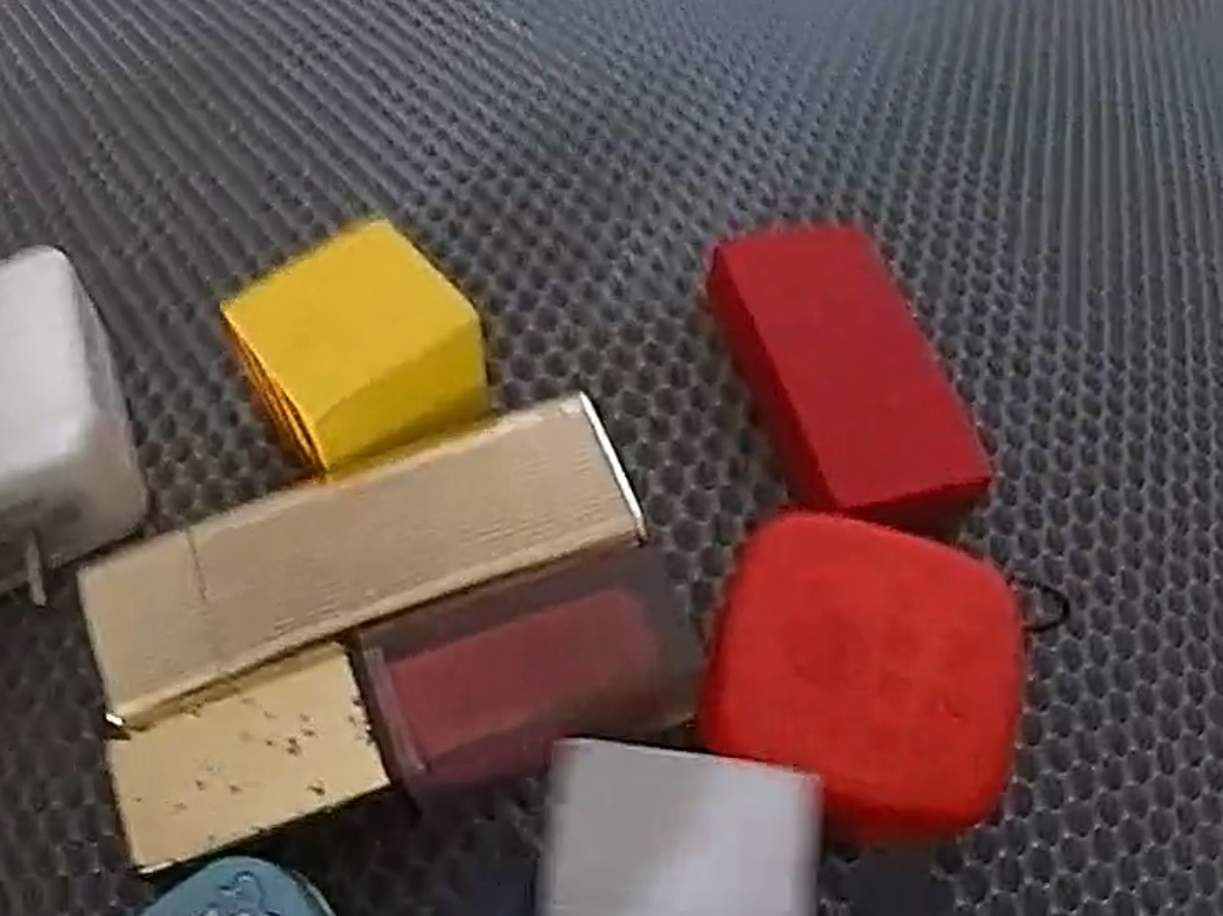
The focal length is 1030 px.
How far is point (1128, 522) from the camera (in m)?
0.178
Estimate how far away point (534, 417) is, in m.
0.151
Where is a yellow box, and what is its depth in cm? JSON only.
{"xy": [357, 335], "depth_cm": 14.1}
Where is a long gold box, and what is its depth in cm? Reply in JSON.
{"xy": [365, 552], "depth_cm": 13.7}
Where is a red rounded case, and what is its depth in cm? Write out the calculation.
Position in the image: (857, 675)
Edge pixels: (709, 646), (1021, 718)
Size in pixels = sqrt((1021 - 709)**2 + (718 - 646)**2) = 320 px
Actual size ~ 4.5 cm
Depth = focal length * actual size / size in pixels = 1030 * 4.5 / 320 = 14.5 cm
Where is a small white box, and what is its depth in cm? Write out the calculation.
Position in the image: (677, 873)
Edge pixels: (537, 868), (815, 901)
Size in pixels = sqrt((815 - 537)**2 + (901 - 868)**2) = 280 px
Actual size ~ 3.1 cm
Depth = focal length * actual size / size in pixels = 1030 * 3.1 / 280 = 11.4 cm
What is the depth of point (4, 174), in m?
0.184
